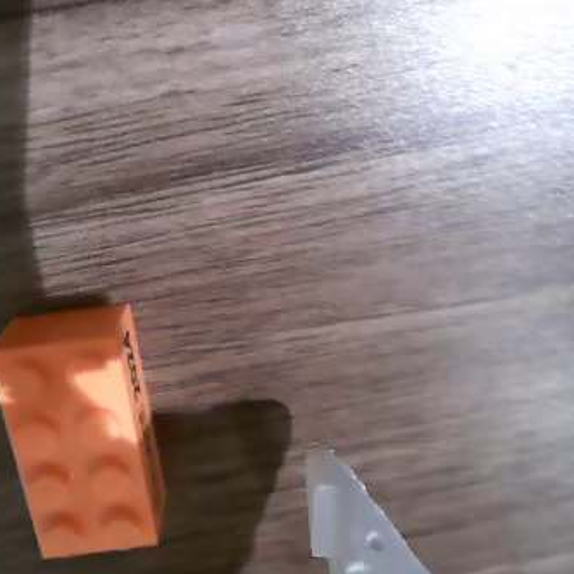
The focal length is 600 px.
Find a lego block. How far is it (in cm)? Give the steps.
Pixel: (68, 373)
Edges: (56, 315), (101, 550)
Size in the image = sqrt((101 - 56)**2 + (550 - 315)**2) = 239 px
Physical size ~ 3.6 cm
Distance from the camera = focal length * physical size / size in the image = 600 * 3.6 / 239 = 9.0 cm
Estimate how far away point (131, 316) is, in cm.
9.5
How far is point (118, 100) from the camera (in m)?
0.09
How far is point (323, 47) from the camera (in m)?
0.09
